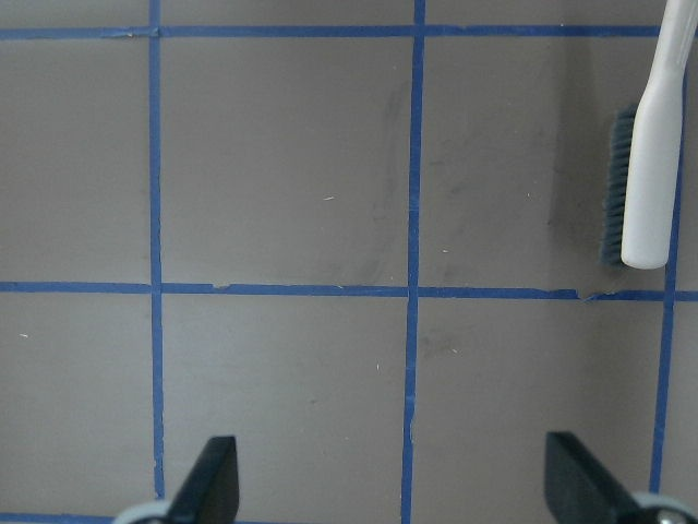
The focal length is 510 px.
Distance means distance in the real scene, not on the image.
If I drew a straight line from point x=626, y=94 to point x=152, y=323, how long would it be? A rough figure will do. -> Looks like 49cm.
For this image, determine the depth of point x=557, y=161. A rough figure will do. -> It's 46cm away.
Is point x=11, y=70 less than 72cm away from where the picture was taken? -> Yes.
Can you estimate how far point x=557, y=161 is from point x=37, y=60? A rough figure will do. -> 49cm
